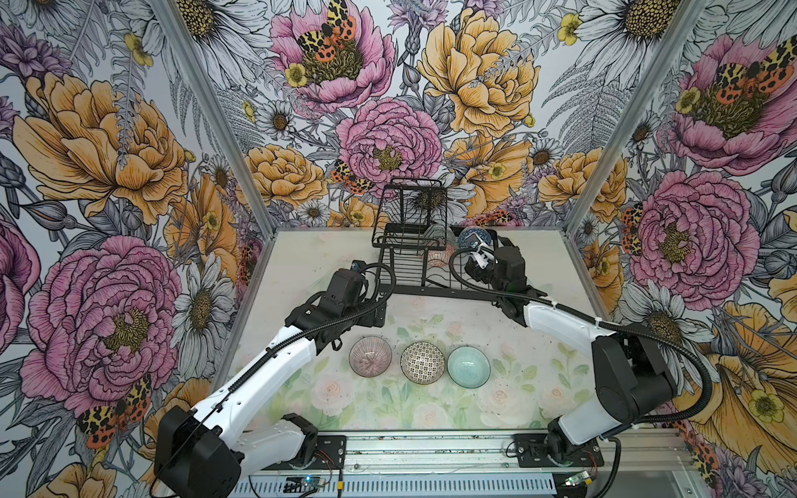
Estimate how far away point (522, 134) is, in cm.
98.9
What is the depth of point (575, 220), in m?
1.227
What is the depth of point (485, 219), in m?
1.255
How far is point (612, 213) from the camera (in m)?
1.035
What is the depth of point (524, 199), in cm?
118.1
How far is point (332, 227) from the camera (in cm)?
127.8
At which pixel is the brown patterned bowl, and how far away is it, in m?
(421, 362), 0.886 m
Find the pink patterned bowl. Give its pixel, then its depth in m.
(370, 356), 0.896 m
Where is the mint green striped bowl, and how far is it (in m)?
(468, 366), 0.874 m
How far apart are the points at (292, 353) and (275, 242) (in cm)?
80.1
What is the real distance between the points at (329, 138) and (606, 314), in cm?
107.3
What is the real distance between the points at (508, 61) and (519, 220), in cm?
59.2
